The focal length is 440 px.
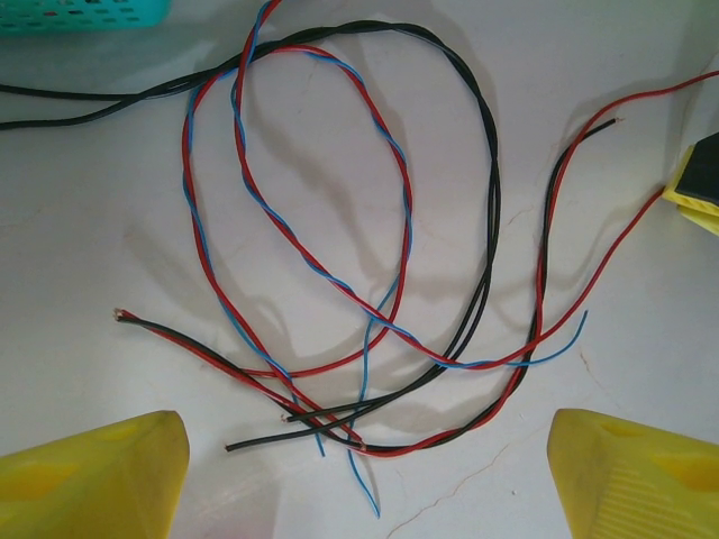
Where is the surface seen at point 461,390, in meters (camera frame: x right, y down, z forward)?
(0.064, 0.076, 0.278)

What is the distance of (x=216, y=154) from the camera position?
24.3 cm

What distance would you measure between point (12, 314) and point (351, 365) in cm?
17.8

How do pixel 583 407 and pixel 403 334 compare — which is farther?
pixel 583 407

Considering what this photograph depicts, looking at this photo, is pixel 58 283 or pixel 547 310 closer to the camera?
pixel 58 283

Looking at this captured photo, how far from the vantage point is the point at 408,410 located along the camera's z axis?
27.0 cm

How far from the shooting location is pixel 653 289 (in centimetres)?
31.3

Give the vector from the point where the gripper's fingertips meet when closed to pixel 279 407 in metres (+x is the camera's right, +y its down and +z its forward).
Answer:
(-0.048, 0.044, 0.158)

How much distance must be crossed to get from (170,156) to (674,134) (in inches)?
13.49

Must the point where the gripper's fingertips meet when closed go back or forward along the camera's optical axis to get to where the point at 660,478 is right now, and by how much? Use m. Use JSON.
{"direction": "back", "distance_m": 0.030}

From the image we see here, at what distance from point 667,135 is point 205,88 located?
31.6 cm

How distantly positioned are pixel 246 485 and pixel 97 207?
0.564ft

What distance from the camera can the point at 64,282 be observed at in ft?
0.740

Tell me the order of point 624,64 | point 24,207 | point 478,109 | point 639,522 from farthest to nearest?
point 624,64, point 478,109, point 24,207, point 639,522

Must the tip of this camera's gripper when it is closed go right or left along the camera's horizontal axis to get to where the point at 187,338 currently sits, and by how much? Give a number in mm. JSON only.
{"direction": "left", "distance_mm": 94}

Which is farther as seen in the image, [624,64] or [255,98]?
[624,64]

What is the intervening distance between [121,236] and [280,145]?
0.322 ft

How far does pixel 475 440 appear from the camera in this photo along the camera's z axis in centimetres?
28.1

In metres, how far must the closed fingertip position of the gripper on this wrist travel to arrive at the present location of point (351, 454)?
0.182

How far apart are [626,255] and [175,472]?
317 mm

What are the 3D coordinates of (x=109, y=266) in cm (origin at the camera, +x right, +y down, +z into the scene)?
(-13.2, -0.1, 23.0)

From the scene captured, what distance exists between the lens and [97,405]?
0.229 m

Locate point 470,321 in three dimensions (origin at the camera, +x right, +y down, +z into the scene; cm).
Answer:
(7.0, 3.4, 28.0)

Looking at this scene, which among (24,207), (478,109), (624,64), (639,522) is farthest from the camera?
(624,64)

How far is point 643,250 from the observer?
311 millimetres

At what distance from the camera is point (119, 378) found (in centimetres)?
23.2

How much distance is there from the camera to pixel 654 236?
1.028 ft
